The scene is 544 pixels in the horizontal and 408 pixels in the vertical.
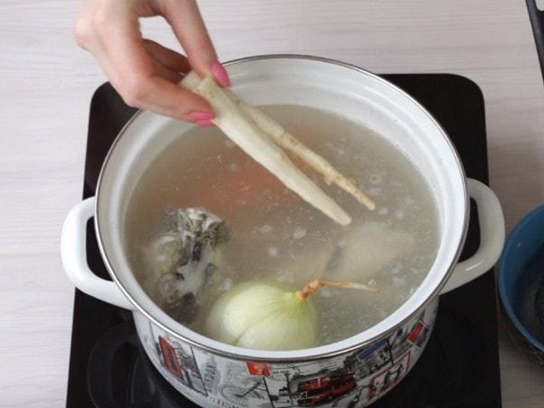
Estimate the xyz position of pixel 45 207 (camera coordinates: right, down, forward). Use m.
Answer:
(-0.23, 0.00, 0.89)

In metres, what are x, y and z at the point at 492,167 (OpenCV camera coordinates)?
(0.23, -0.04, 0.89)

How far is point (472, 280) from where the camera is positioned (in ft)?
2.39

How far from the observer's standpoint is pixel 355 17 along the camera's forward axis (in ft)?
3.28

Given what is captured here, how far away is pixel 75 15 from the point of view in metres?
1.01

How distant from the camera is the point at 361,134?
0.78m

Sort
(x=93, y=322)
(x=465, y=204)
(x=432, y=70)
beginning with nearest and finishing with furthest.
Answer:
(x=465, y=204) < (x=93, y=322) < (x=432, y=70)

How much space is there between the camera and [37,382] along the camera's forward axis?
2.60 feet

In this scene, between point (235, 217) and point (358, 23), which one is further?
point (358, 23)

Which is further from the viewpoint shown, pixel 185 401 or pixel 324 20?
pixel 324 20

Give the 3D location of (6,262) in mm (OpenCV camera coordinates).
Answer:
(-265, 58, 858)

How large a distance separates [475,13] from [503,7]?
34mm

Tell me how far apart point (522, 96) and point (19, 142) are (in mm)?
554

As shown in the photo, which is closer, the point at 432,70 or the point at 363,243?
the point at 363,243

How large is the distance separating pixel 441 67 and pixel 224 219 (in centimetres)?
37

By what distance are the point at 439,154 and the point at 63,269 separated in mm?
392

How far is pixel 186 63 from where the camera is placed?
2.34ft

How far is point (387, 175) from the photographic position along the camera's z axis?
0.75 m

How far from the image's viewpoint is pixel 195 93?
643mm

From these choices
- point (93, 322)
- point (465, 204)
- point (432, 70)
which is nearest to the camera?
point (465, 204)

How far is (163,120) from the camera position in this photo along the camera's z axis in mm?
738

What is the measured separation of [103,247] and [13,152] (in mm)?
344

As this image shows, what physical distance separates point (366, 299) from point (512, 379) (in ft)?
0.62
